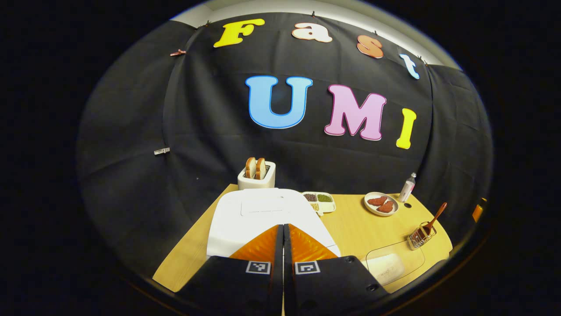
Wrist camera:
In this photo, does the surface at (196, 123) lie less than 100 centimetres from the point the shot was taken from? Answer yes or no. yes
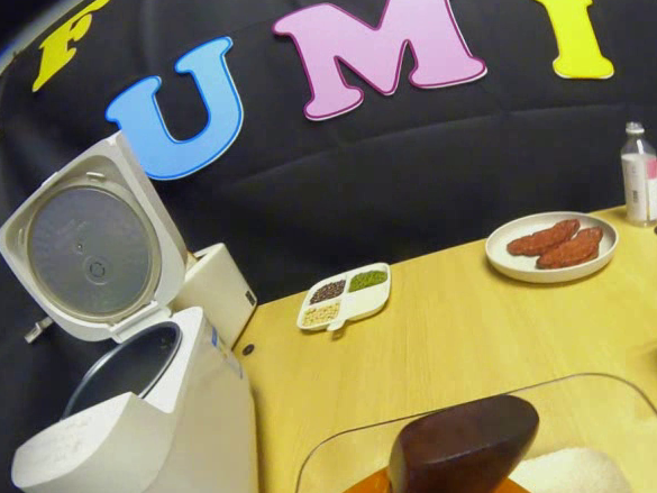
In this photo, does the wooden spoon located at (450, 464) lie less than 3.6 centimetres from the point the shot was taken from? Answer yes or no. no
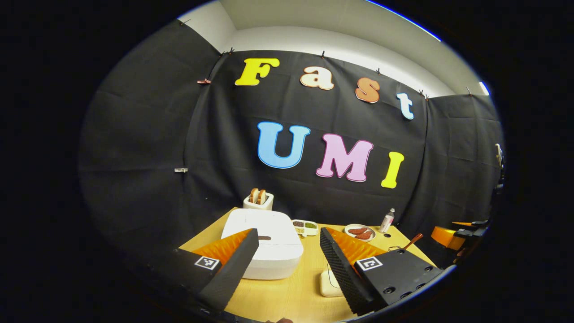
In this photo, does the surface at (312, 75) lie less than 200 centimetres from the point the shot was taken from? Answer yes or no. yes
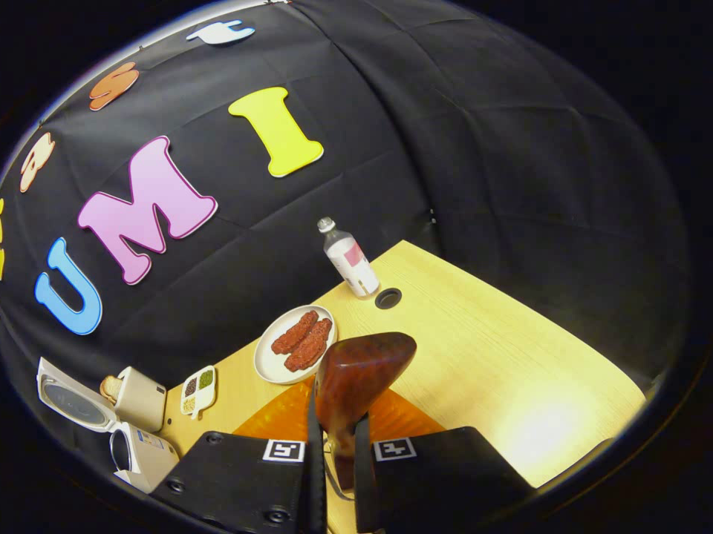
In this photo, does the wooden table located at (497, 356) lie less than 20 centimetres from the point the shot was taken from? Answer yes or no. no
